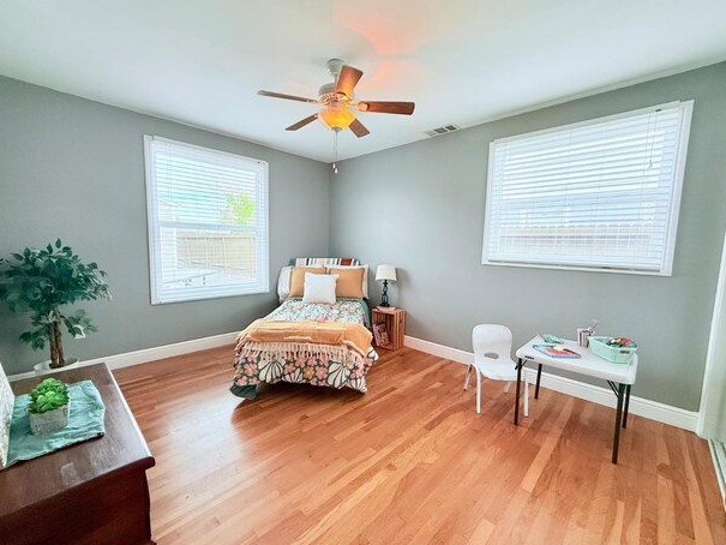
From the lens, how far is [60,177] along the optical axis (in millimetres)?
2523

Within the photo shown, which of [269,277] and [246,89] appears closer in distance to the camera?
[246,89]

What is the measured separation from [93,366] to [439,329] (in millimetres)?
3056

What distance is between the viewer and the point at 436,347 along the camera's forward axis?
11.5ft

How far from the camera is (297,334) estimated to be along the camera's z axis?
2446 mm

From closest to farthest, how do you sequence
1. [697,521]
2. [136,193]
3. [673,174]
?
[697,521] → [673,174] → [136,193]

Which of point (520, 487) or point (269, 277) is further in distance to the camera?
point (269, 277)

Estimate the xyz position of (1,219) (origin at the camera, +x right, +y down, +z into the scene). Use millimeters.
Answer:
(-2897, -427, 2294)

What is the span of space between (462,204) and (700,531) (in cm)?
274

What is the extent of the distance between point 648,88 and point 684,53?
0.98ft

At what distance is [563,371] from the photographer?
2676 millimetres

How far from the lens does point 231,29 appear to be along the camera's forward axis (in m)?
1.75

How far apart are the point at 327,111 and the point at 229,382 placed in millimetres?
2471

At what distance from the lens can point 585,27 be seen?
1.71m

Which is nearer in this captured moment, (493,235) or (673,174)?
(673,174)

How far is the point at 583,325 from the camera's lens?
2.53 m

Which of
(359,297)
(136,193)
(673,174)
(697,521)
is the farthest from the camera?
(359,297)

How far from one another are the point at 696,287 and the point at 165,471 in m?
3.66

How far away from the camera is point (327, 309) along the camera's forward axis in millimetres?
3347

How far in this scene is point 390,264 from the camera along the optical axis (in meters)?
3.94

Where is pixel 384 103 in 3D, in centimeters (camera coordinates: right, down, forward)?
(14, -113, 197)

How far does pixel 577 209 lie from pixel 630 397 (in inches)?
62.1

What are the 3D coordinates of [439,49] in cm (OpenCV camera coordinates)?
(49, -144, 192)
